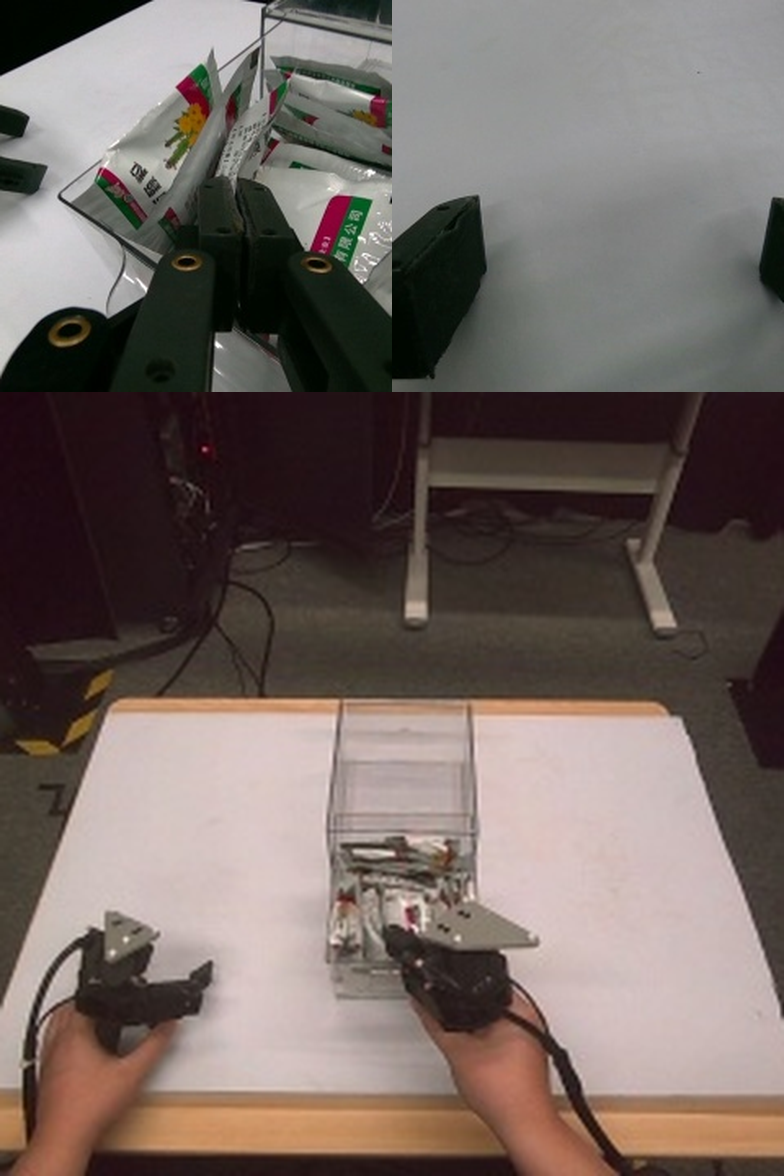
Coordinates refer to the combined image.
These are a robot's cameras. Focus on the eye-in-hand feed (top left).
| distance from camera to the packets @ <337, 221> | 13 cm. |
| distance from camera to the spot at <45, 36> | 122 cm. |
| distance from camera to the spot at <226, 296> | 8 cm. |
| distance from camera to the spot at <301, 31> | 18 cm. |
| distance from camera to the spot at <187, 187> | 12 cm. |
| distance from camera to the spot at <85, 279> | 22 cm. |
